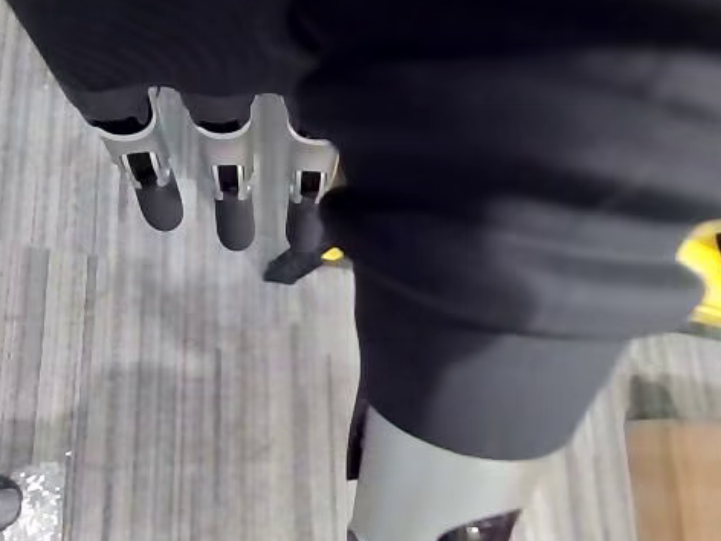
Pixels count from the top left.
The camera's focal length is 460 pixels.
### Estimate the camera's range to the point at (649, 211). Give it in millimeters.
48 mm

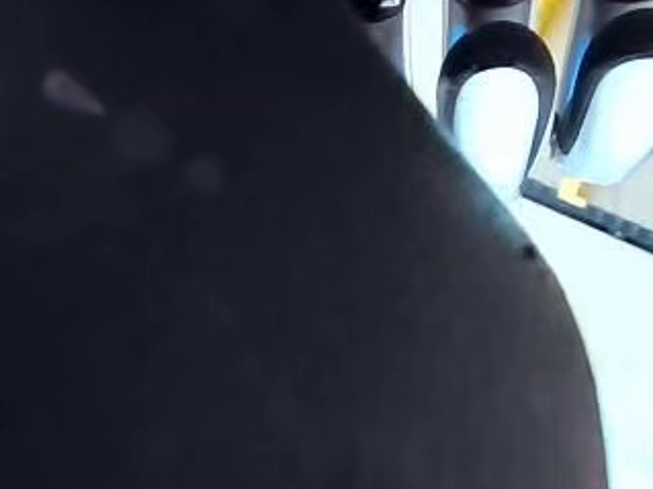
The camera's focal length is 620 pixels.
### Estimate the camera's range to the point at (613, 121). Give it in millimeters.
103 mm

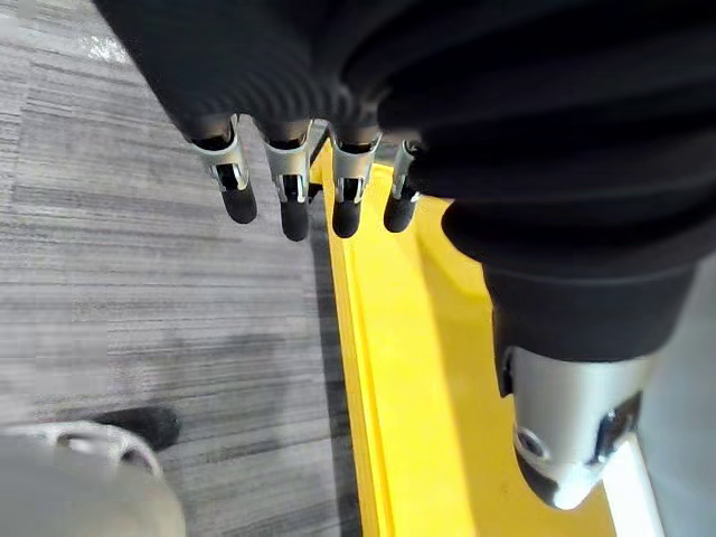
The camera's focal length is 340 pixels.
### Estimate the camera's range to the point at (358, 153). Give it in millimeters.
120 mm

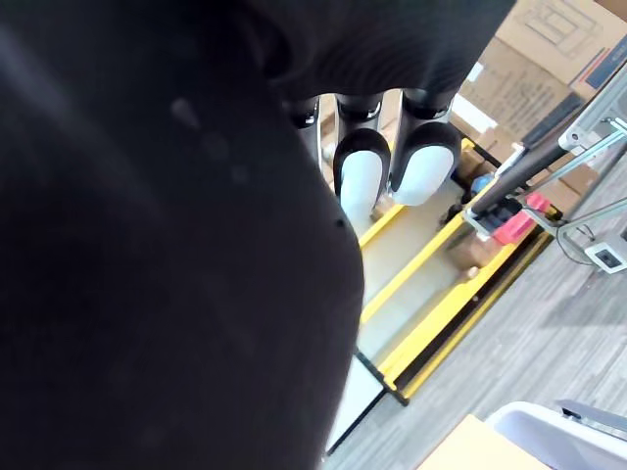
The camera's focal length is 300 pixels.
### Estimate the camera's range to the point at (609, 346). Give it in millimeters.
1036 mm

